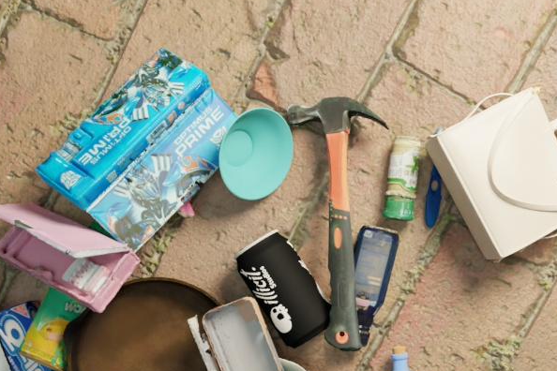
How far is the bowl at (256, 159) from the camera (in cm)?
114.4
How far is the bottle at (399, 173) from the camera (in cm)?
113.3
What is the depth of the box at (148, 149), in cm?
112.4
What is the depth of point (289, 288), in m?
1.105
